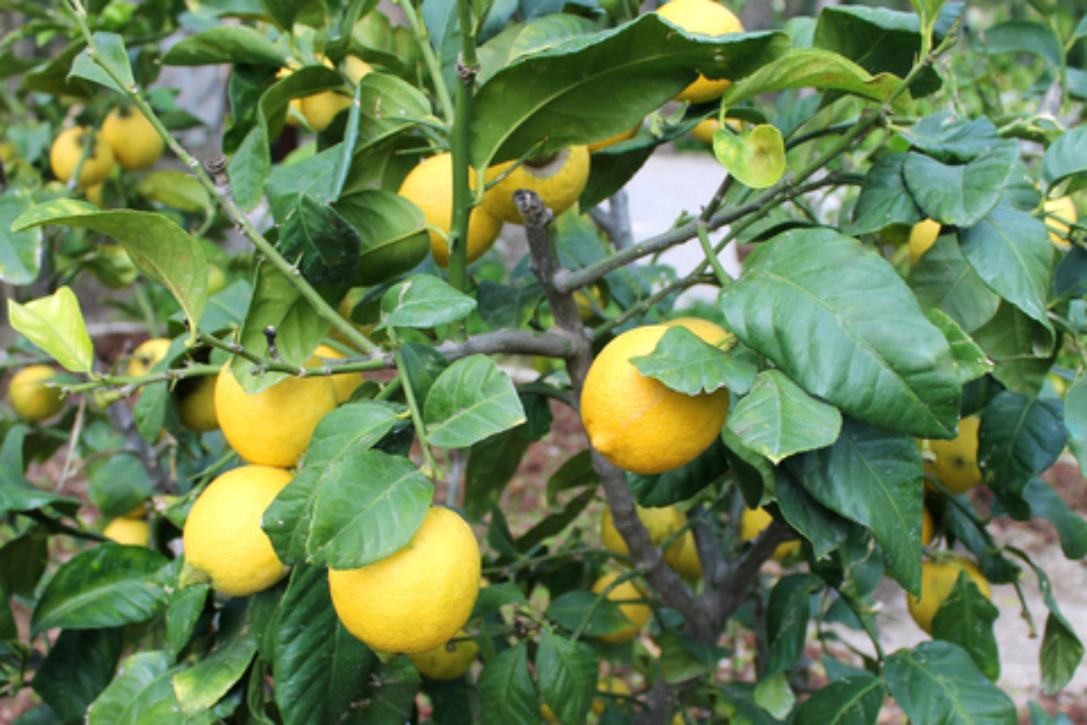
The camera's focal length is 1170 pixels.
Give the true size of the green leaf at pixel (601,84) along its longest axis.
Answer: I'd put the green leaf at pixel (601,84) at 14 centimetres.
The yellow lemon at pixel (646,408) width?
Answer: About 6 centimetres, judging by the image.
